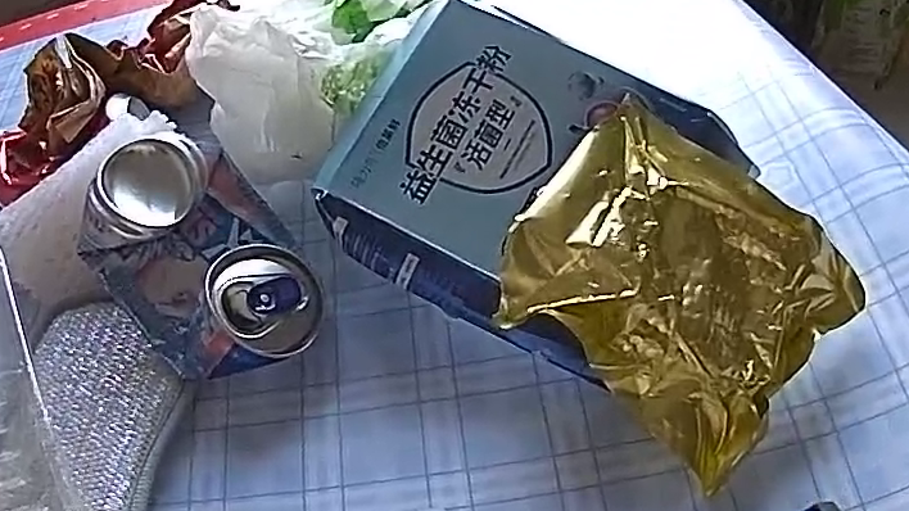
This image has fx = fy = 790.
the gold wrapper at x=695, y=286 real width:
124 millimeters
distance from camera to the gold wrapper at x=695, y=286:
295 millimeters
